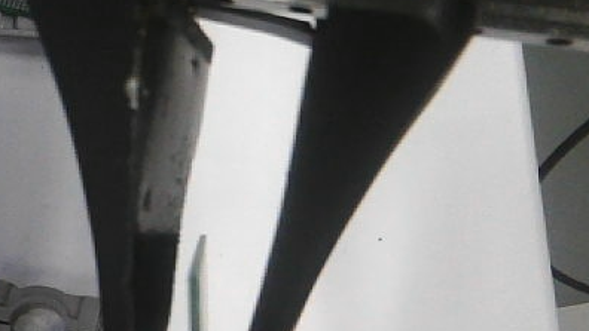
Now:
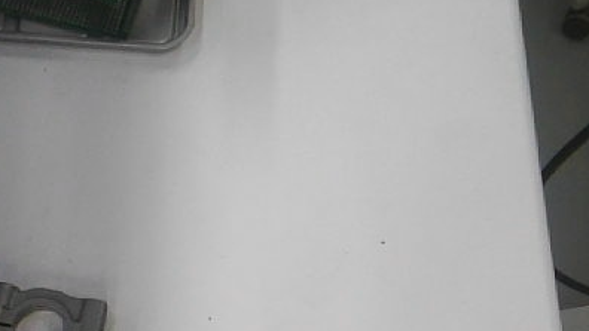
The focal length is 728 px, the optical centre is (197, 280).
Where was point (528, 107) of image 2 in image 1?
[525, 104]
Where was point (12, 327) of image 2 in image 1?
[10, 324]
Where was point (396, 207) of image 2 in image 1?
[393, 204]
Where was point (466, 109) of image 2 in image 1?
[463, 106]
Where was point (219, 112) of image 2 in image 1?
[216, 109]
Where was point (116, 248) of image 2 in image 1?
hidden
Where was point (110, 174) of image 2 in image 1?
hidden
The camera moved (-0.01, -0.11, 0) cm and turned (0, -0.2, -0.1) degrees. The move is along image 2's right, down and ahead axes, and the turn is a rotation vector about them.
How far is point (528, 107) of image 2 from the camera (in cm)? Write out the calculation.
Same point in image 1: (525, 104)
Lens distortion: small
With the camera's turn undone = (525, 104) rotated by (0, 0.2, 0.1) degrees = (528, 104)
Shift in y = 104 - 107 = -3 px, too small to triangulate
Estimated depth ≈ 37.9 cm
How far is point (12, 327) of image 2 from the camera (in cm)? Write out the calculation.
Same point in image 1: (10, 324)
Lens distortion: small
With the camera's turn undone = (10, 324) rotated by (0, 0.2, 0.1) degrees = (13, 324)
Shift in y = 324 - 327 = -3 px, too small to triangulate
Estimated depth ≈ 32.1 cm
